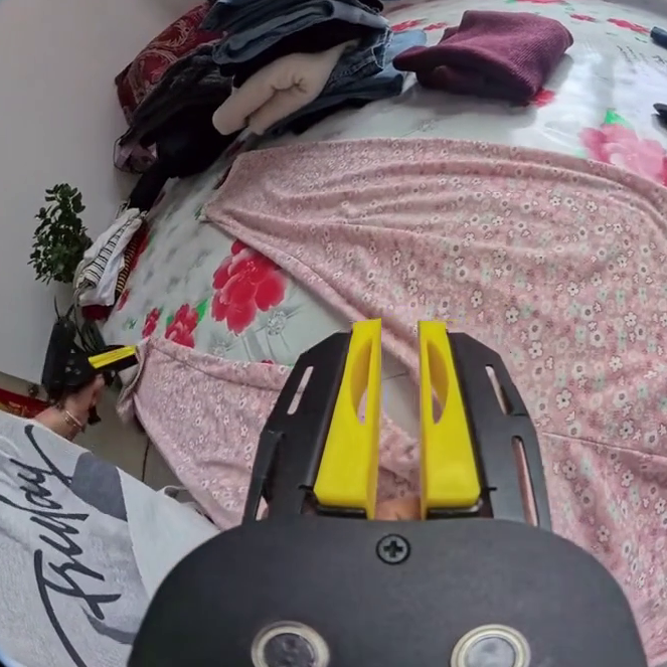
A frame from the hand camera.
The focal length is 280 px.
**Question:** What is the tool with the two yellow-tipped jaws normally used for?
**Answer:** Gripping and picking things up

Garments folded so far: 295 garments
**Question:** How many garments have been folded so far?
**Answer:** So far, 295 garments have been folded.

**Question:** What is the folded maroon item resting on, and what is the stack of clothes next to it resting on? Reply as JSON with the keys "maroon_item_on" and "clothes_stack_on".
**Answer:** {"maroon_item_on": "bed", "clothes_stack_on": "bed"}

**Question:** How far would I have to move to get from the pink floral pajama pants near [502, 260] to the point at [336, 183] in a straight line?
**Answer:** approximately 272 mm

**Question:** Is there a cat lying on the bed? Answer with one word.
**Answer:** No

